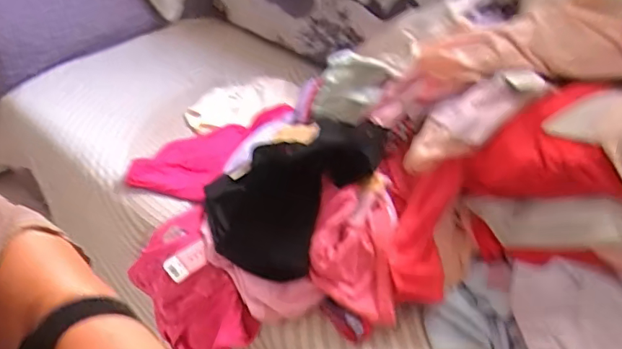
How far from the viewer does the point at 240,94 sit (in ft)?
3.145

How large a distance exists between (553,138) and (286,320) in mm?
348

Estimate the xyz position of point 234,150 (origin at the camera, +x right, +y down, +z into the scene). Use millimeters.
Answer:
(-113, -35, 753)

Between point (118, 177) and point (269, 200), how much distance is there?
0.871 feet

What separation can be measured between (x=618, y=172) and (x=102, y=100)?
0.849 metres

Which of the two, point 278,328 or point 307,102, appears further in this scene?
point 307,102

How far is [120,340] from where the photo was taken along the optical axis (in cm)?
27.9

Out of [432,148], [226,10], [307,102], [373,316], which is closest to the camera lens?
[373,316]

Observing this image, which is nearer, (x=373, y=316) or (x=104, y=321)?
(x=104, y=321)

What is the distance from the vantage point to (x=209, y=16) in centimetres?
118.9

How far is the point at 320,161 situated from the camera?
2.129 feet

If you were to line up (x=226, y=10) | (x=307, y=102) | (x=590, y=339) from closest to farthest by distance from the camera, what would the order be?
(x=590, y=339)
(x=307, y=102)
(x=226, y=10)

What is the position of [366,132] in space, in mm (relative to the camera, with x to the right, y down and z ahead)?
(80, -61, 744)

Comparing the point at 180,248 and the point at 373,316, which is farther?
the point at 180,248

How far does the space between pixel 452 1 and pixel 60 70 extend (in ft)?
2.451

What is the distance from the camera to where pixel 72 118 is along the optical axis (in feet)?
3.099

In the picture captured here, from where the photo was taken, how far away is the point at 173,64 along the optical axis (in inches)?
41.96

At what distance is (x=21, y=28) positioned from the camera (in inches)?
38.90

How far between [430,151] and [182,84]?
0.576m

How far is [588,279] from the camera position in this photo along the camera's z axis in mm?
499

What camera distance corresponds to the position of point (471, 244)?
1.978 ft

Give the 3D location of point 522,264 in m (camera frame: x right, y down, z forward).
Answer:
(0.221, 0.094, 0.534)

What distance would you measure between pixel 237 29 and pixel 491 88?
0.702 metres
